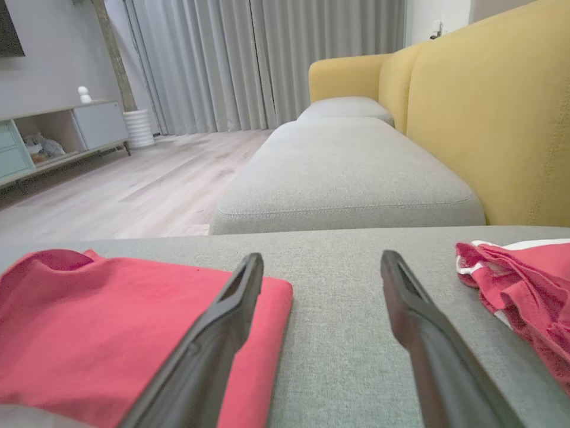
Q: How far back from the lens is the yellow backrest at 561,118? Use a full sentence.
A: In this image, the depth of the yellow backrest at 561,118 is roughly 38.8 centimeters.
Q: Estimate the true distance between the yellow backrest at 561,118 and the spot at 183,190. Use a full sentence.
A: Measured in 3D, the distance from the yellow backrest at 561,118 to the spot at 183,190 is 175.1 centimeters.
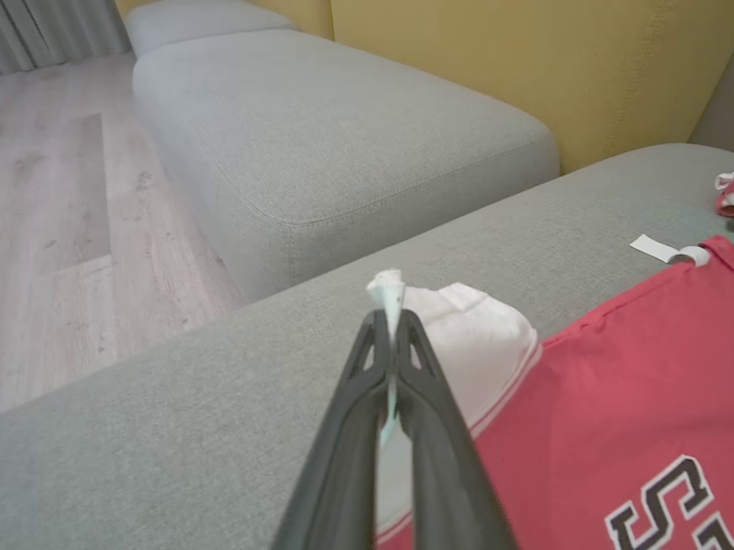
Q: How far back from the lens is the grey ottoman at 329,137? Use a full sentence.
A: In this image, the depth of the grey ottoman at 329,137 is roughly 55.6 centimeters.
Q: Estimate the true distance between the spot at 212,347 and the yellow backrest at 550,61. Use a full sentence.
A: Measured in 3D, the distance from the spot at 212,347 to the yellow backrest at 550,61 is 72.7 centimeters.
